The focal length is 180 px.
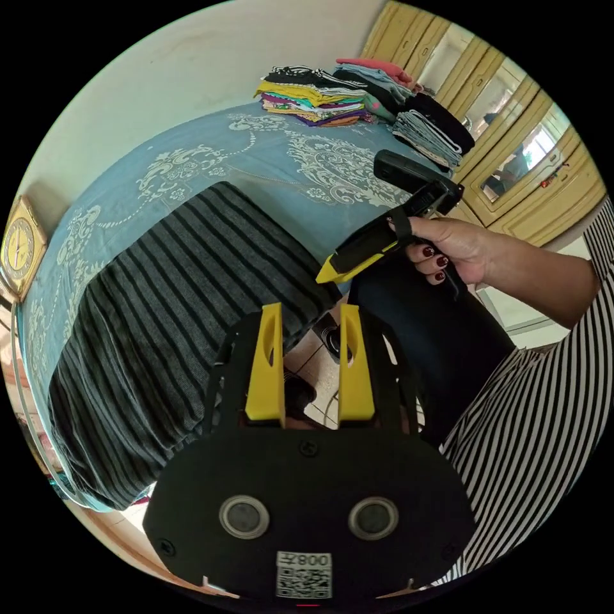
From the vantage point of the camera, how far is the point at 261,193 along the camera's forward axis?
1.668ft

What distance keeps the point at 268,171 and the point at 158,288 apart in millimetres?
561

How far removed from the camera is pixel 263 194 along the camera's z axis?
0.508 metres

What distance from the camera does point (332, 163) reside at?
2.064 feet

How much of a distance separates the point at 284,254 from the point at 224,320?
0.620 feet

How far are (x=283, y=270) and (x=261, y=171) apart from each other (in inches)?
19.17

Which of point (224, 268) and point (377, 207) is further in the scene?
point (377, 207)

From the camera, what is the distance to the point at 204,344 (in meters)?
0.309

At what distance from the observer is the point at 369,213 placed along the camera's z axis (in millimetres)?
571

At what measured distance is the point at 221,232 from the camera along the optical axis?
368mm

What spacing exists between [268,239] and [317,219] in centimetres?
21.5

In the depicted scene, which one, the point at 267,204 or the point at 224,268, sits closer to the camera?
the point at 224,268

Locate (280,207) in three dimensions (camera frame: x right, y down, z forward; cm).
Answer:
(-9.0, -33.1, 50.4)

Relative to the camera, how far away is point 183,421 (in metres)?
0.265

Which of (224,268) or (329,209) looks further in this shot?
(329,209)

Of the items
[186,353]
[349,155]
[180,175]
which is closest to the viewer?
[186,353]

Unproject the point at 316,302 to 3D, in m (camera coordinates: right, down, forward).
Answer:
(0.016, -0.023, 0.373)

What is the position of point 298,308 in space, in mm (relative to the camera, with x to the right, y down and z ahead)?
(-22, -10, 360)

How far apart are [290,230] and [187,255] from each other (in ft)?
0.939

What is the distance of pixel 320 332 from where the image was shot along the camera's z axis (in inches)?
43.50

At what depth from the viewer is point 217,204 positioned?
0.380 metres

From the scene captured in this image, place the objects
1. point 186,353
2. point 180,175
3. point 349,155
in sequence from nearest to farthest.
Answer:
point 186,353, point 180,175, point 349,155

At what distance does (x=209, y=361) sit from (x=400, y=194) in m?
0.950
